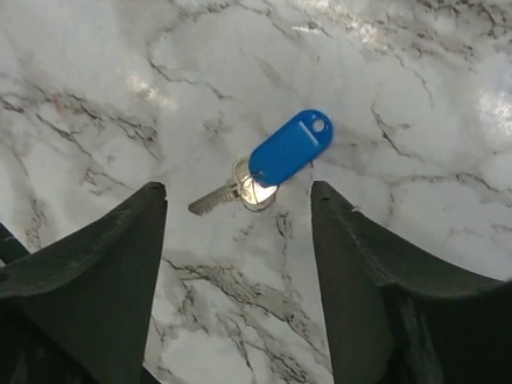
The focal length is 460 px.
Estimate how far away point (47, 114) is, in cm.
28.2
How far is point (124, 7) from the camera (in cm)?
26.1
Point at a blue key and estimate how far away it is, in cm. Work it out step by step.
Position in the image: (302, 138)
Endpoints: (254, 178), (328, 118)
Size in the image = √((328 - 254)² + (178 - 118)²) = 95 px
Real size ≈ 4.8 cm
Distance = focal length · real size / size in the image = 460 · 4.8 / 95 = 23.2 cm
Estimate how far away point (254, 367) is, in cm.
24.5
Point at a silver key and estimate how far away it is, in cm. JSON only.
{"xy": [240, 187], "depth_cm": 24.3}
